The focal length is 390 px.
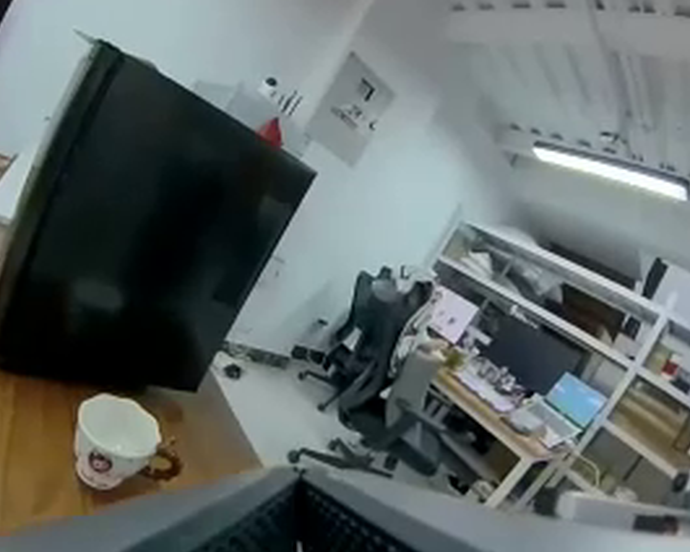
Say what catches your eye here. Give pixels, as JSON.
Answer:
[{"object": "cup", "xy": [118, 443]}]

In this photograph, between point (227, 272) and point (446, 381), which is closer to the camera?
point (227, 272)

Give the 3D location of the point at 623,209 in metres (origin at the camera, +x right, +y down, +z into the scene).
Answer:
(2.629, -0.617, 3.371)

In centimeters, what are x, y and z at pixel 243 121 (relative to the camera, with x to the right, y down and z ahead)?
(-44.5, -70.5, 166.6)

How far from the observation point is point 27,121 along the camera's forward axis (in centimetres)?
148.7

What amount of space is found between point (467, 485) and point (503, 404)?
83.4cm

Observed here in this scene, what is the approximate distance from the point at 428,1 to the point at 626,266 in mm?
3642

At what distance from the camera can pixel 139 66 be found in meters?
0.405

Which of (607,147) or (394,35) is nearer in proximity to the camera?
(394,35)

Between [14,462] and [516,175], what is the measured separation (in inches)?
181.35

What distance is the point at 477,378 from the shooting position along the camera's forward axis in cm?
252.0

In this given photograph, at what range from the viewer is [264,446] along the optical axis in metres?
1.916

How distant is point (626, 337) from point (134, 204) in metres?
5.212

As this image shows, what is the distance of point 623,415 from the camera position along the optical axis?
244.0 centimetres

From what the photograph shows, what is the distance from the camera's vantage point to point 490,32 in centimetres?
230.3

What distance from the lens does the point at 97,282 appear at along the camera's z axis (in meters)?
0.485

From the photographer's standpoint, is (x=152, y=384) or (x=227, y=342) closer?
(x=152, y=384)

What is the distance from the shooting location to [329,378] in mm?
3140
